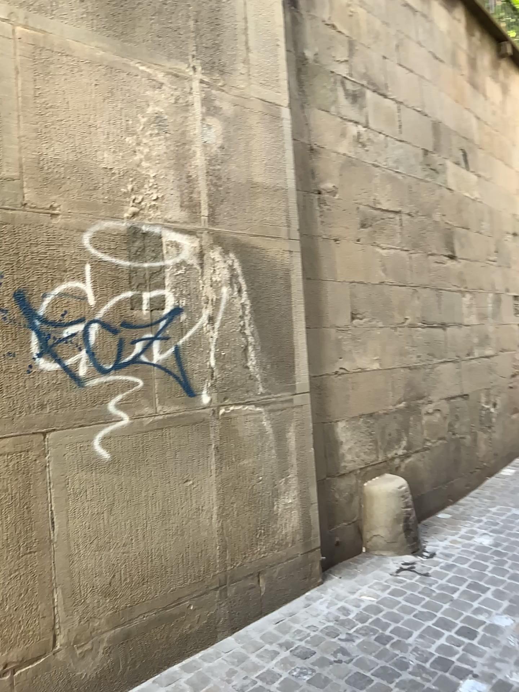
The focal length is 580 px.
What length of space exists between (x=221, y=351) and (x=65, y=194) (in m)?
1.05

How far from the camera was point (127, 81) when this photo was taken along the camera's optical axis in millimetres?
2637

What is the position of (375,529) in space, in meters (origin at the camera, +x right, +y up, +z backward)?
(0.75, -1.21, -3.75)

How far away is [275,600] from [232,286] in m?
1.71

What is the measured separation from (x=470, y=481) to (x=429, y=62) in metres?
3.58

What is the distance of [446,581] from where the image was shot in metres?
3.31

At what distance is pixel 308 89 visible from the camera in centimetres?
367

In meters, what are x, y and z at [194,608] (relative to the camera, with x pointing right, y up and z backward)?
(-0.32, -1.28, -2.80)

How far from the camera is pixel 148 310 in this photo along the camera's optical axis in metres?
2.68

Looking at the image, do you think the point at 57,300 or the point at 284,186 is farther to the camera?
the point at 284,186

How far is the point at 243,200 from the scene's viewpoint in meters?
3.09

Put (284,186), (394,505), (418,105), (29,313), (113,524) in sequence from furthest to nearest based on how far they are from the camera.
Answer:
1. (418,105)
2. (394,505)
3. (284,186)
4. (113,524)
5. (29,313)

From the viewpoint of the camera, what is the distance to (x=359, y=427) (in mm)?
3900

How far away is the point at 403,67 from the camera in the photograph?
4508 millimetres

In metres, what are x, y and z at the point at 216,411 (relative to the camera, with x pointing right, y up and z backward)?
(-0.22, -0.34, -2.92)

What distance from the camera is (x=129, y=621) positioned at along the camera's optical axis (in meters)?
2.57

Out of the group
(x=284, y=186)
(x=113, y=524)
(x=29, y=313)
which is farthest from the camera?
(x=284, y=186)

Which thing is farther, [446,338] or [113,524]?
[446,338]

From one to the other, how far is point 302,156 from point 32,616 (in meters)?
2.85

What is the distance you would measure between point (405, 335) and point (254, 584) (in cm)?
218

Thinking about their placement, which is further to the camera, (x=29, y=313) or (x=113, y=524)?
(x=113, y=524)

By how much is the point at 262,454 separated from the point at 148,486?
71cm

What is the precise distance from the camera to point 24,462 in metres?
2.28
